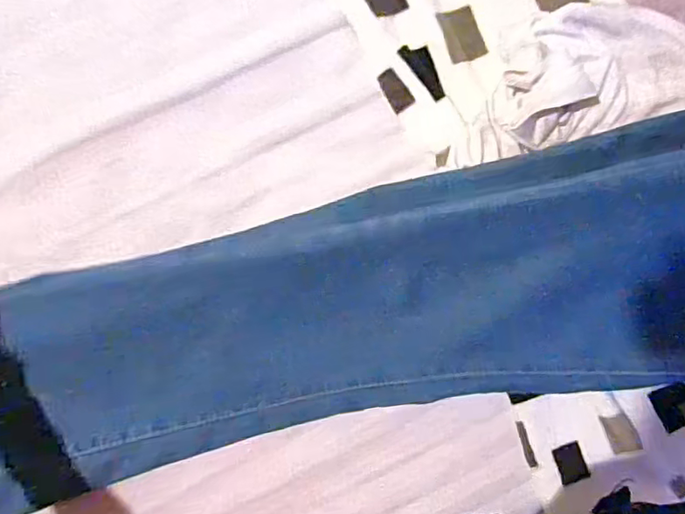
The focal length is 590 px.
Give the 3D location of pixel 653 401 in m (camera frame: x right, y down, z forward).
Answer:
(0.277, 0.128, 0.481)

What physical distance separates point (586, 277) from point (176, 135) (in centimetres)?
36.9

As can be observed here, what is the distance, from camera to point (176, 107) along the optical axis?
52.4cm

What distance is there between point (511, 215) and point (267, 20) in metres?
0.258

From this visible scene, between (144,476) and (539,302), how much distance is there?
0.362 metres

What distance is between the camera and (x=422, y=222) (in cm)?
48.8

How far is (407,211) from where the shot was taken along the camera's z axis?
0.488 m

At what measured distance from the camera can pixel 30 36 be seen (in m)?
0.522

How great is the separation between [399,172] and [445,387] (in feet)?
0.624

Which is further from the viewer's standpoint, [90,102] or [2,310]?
[90,102]

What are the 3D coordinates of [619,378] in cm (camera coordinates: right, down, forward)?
(24.6, 10.8, 48.3)

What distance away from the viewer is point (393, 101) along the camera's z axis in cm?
49.4

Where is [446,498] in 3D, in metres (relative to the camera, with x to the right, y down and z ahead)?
(0.095, 0.217, 0.508)

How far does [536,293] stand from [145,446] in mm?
350

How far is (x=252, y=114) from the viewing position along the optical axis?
0.520 metres

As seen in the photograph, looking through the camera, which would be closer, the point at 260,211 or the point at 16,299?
the point at 16,299

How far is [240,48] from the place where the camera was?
514mm

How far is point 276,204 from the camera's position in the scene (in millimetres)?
522

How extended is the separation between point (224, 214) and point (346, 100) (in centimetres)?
14.2

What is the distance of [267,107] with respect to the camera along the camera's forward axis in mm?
518
